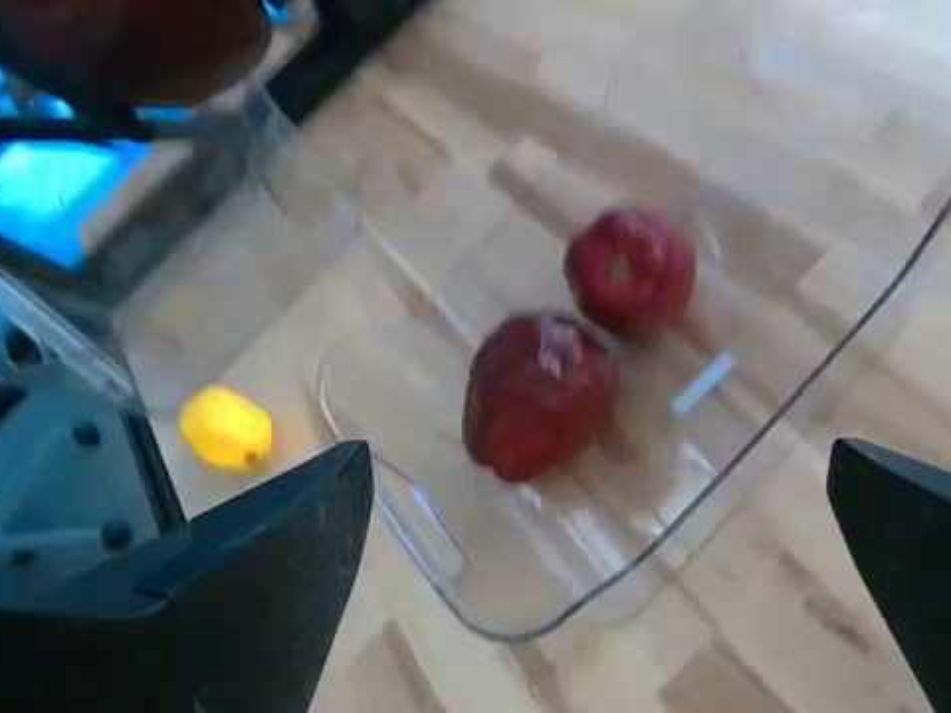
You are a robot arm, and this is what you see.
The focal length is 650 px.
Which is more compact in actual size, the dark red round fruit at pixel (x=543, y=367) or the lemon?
the lemon
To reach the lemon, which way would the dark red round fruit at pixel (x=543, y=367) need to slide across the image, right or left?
left
